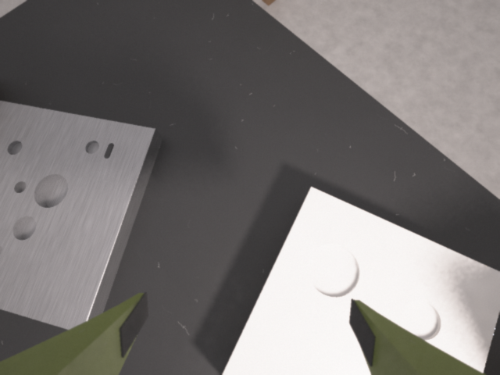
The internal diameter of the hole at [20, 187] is 12 millimetres.
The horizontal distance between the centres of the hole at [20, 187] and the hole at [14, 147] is 47 millimetres.
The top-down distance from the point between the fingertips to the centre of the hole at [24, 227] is 232 millimetres.
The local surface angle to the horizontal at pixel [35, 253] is 0°.
